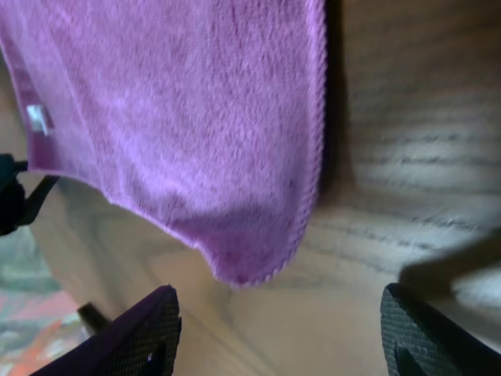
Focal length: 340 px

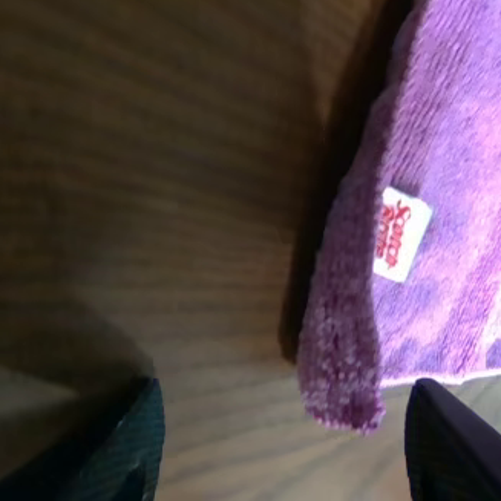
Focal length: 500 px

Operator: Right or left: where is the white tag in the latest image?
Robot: right
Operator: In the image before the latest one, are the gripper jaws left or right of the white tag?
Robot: right
